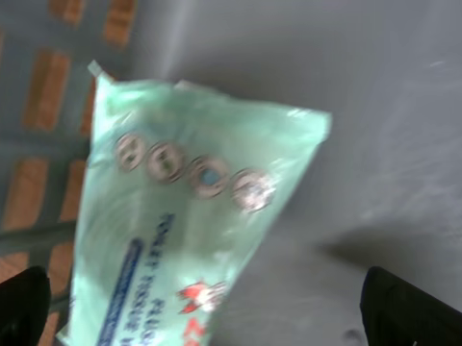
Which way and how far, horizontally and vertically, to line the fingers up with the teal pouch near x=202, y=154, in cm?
right by 0.2; up by 3.5
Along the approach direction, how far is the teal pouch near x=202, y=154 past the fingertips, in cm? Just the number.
1.9
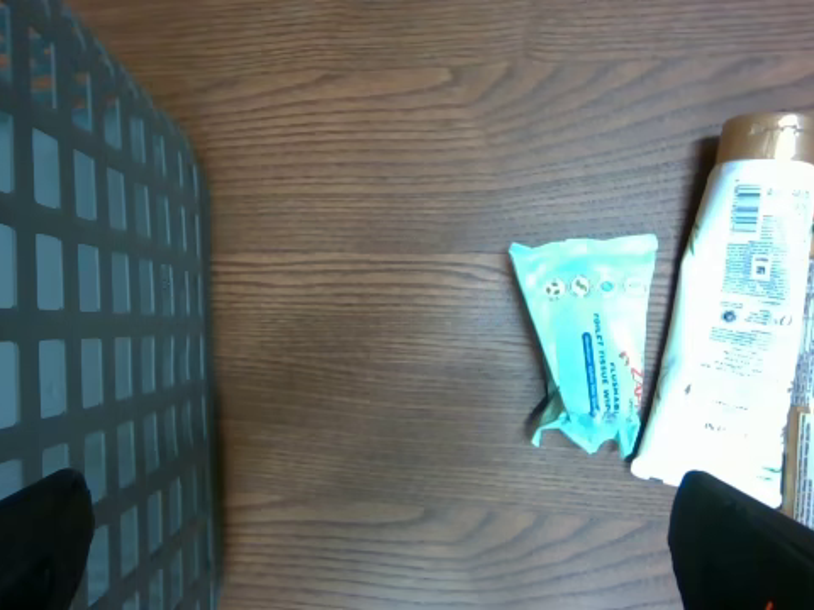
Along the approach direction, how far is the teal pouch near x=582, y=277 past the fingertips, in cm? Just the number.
22.0
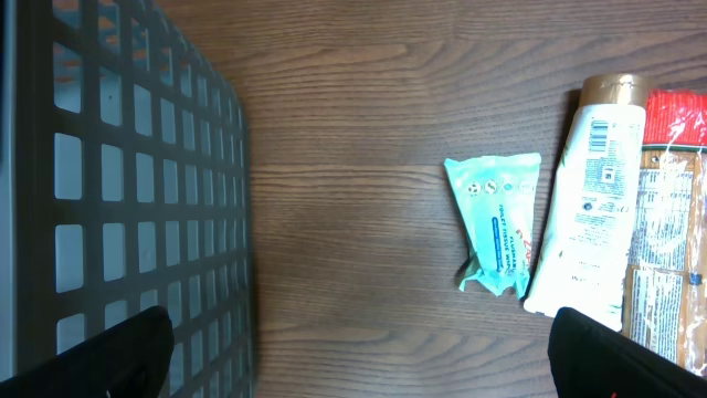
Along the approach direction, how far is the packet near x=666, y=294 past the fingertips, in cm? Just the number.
15.4
